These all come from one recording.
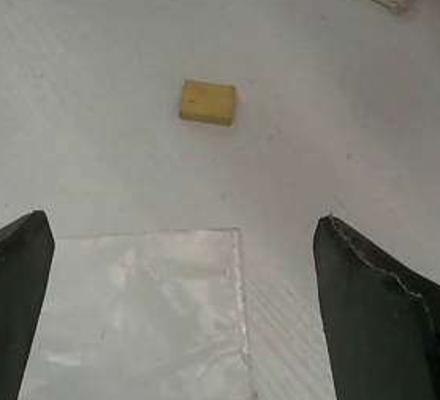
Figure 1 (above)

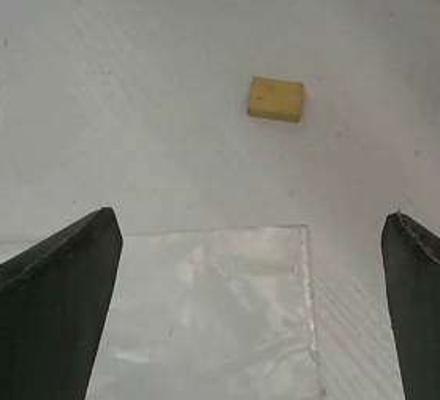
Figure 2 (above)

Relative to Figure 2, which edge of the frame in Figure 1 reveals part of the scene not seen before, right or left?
right
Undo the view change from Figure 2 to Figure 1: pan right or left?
left
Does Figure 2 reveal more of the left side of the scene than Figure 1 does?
yes
